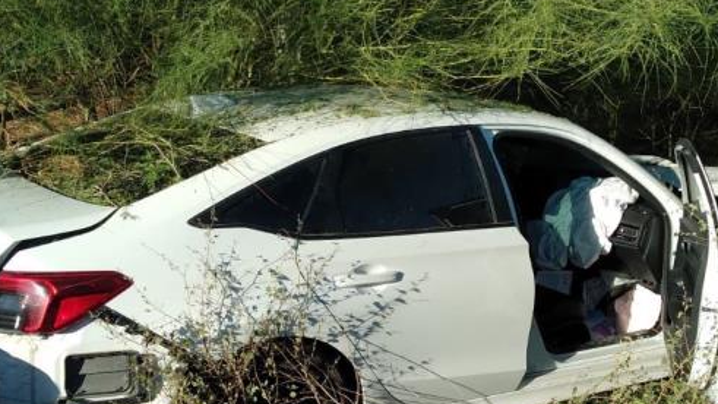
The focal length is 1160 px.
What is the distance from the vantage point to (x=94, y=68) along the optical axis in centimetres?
616

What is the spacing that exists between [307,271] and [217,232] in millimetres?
360

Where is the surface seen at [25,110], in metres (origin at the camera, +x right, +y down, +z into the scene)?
(-1.77, -0.48, 6.33)

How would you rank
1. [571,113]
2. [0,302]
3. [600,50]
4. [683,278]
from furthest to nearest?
1. [571,113]
2. [600,50]
3. [683,278]
4. [0,302]

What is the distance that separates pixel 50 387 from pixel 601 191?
8.95 feet

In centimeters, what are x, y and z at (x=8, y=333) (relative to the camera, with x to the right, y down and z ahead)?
(-120, 45, 404)

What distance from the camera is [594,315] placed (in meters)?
5.55

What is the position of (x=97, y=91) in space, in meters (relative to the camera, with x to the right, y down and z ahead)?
(-1.42, -0.60, 6.48)

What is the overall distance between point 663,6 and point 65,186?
3.26 meters

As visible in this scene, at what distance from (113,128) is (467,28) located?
2.15m

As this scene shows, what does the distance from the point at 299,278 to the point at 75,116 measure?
280cm

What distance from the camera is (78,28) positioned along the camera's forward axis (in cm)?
577

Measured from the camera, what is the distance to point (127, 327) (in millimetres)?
4066

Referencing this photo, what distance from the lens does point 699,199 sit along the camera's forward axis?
16.3ft

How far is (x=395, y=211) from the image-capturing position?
4.56m

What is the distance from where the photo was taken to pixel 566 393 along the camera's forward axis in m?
5.01

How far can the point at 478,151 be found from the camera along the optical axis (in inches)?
189

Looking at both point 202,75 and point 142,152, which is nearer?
point 142,152

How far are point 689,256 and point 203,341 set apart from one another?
2.20m

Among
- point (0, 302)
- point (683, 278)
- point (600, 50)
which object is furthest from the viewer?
point (600, 50)

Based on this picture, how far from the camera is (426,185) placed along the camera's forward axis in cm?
468

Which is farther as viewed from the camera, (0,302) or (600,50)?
(600,50)

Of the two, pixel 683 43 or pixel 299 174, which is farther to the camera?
pixel 683 43
